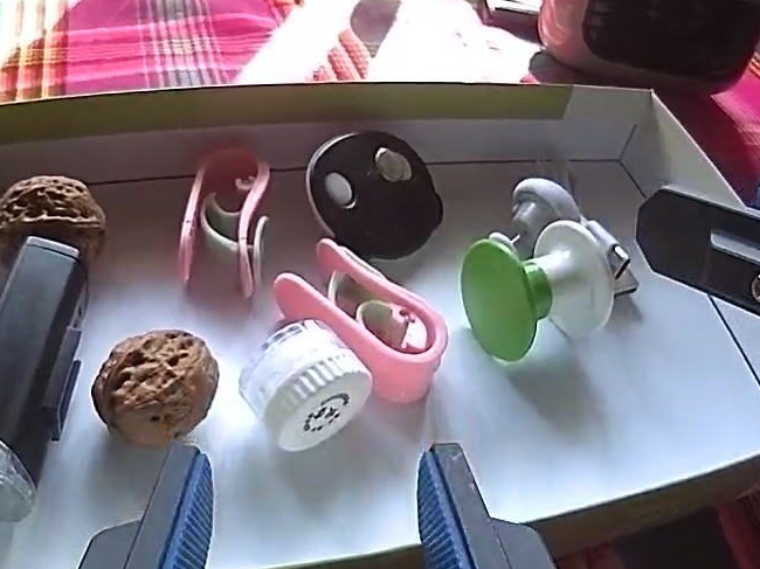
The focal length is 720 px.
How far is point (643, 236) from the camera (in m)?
0.141
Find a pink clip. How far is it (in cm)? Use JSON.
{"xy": [401, 366], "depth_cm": 17.4}
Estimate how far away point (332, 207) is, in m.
0.205
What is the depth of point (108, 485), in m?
0.159
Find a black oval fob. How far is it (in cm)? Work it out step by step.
Position in the image: (374, 198)
Opposite edges: (336, 138), (412, 252)
Span in the image = √((412 − 336)² + (252 − 138)²) = 137 px
Real span ≈ 4.1 cm
Distance from the camera = focal length × real span / span in the image = 720 × 4.1 / 137 = 21.5 cm
